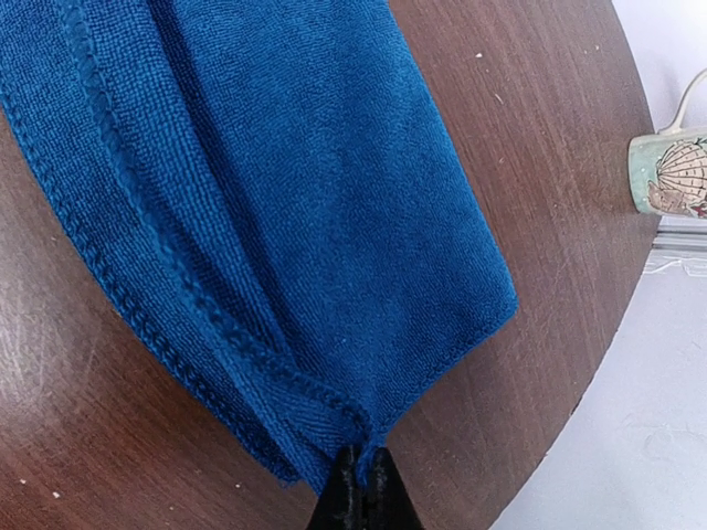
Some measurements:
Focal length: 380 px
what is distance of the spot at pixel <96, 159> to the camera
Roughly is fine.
8 centimeters

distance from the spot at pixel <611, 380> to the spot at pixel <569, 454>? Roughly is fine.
9 centimeters

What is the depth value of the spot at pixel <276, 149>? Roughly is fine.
11 centimeters

